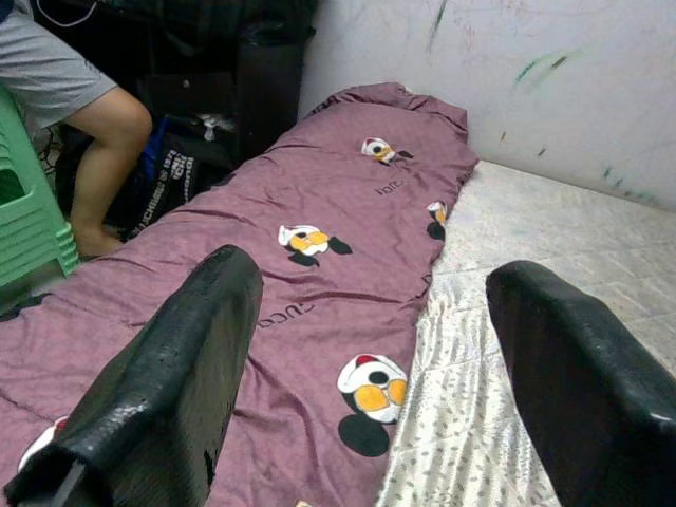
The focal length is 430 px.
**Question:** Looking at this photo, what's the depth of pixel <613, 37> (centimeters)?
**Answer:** 105.2cm

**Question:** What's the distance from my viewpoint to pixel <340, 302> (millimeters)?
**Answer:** 609mm

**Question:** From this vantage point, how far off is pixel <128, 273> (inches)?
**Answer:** 23.8in

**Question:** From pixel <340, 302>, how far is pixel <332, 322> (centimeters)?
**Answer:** 4.6cm

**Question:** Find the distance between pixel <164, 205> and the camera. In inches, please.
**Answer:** 46.9in

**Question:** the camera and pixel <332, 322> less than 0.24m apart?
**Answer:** No

